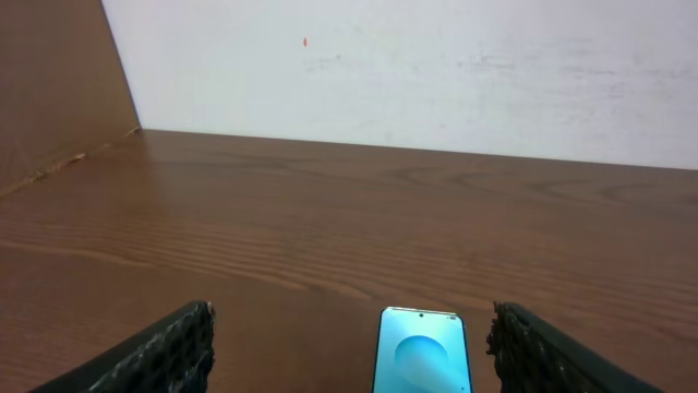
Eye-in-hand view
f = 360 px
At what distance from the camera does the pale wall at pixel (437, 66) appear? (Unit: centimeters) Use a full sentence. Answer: Seen from the camera, the pale wall at pixel (437, 66) lies at a depth of 54.3 centimeters.
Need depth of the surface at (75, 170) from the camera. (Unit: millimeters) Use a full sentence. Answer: The estimated depth of the surface at (75, 170) from the camera is 547 millimeters.
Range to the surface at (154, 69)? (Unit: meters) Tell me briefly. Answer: The surface at (154, 69) sits 0.629 meters from the camera.
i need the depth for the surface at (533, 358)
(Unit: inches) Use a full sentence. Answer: The surface at (533, 358) lies at roughly 3.0 inches from the camera.
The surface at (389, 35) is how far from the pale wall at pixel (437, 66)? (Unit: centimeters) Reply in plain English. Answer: Straight-line distance, the pale wall at pixel (437, 66) to the surface at (389, 35): 8.6 centimeters.
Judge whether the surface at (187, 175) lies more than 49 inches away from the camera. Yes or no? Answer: no
